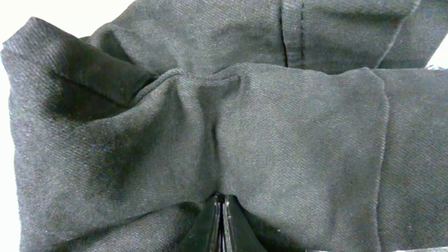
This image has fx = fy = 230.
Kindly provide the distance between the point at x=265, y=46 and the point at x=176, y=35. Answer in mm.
50mm.
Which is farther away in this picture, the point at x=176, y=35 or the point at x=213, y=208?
The point at x=176, y=35.
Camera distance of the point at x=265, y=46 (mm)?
124mm.
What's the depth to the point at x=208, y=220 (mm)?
71mm.
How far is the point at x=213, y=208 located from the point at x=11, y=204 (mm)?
196mm.
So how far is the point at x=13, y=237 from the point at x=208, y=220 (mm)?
201mm.
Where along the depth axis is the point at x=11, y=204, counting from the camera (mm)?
178mm.
